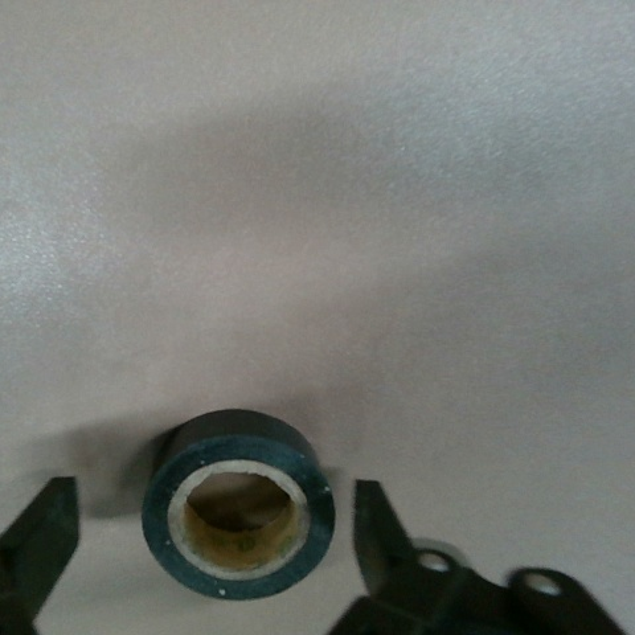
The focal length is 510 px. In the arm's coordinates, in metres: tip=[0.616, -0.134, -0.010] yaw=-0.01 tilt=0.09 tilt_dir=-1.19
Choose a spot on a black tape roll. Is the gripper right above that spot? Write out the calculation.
Black tape roll: at (233, 562)
Where the gripper would land: (215, 517)
Error right in the picture: about 0.006 m
Error up in the picture: about -0.006 m
Picture right, in the arm's axes = (cos(yaw), sin(yaw)) = (cos(-0.01), sin(-0.01)) = (1.000, -0.010)
Picture up, in the arm's axes = (-sin(yaw), cos(yaw)) = (0.010, 1.000)
Move = error right * picture right + error up * picture up = 0.006 * (1.000, -0.010) + (-0.006) * (0.010, 1.000) = (0.006, -0.006) m
New position = tip + move = (0.616, -0.134) + (0.006, -0.006) = (0.622, -0.140) m
Length of the move = sqrt(0.006^2 + (-0.006)^2) = 0.008 m
Lined up (within 0.02 m)? 0.008 < 0.02, so yes
